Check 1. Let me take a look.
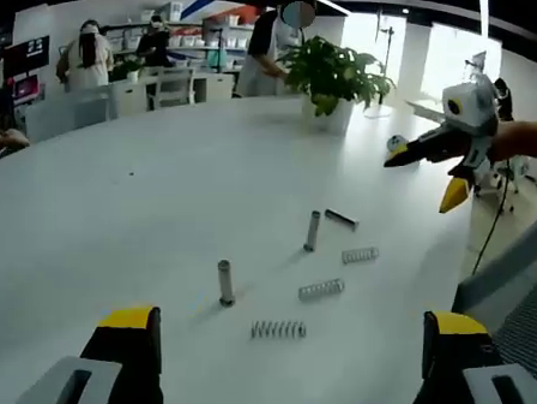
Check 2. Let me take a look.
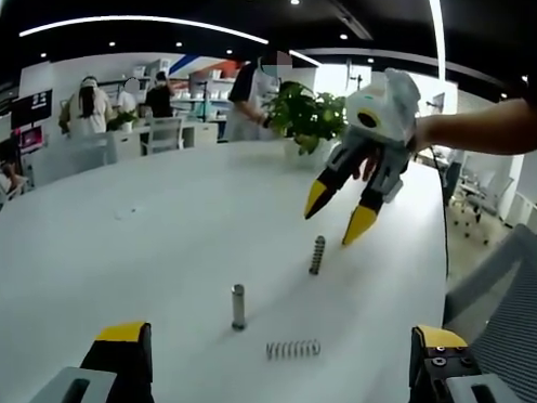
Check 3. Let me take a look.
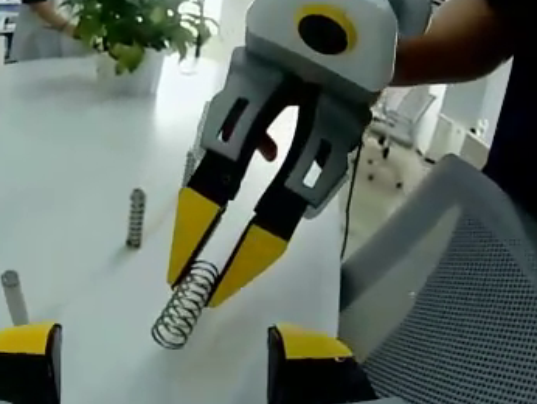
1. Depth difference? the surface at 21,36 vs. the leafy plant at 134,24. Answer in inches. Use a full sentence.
Measured from the camera, the surface at 21,36 sits behind the leafy plant at 134,24 by 14.8 inches.
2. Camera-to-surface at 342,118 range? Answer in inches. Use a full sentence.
The range from the camera to the surface at 342,118 is 6.8 inches.
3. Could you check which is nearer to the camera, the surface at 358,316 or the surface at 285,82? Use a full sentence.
In the depth comparison of the surface at 358,316 and the surface at 285,82, the closer one is the surface at 285,82.
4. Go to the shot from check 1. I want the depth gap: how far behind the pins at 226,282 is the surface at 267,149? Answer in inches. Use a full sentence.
Relative to the pins at 226,282, the surface at 267,149 is further back by 15.9 inches.
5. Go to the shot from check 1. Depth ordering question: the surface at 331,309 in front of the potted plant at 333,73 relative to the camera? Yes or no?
Yes.
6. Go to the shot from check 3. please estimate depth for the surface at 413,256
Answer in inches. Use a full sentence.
Relative to the camera, the surface at 413,256 sits at a depth of 11.6 inches.
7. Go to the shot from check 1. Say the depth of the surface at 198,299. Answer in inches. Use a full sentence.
The estimated depth of the surface at 198,299 from the camera is 10.0 inches.
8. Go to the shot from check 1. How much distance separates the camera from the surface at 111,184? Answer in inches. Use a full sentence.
In camera coordinates, the surface at 111,184 has a depth of 17.6 inches.
